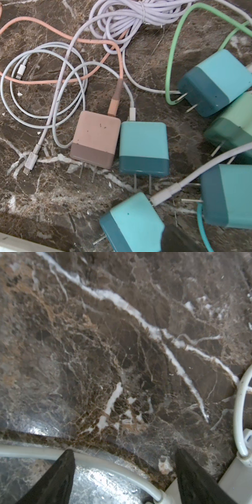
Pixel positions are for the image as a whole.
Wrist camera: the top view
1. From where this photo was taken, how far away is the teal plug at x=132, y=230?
173 millimetres
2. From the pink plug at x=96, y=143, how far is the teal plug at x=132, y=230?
72 millimetres
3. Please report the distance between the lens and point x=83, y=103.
226 millimetres
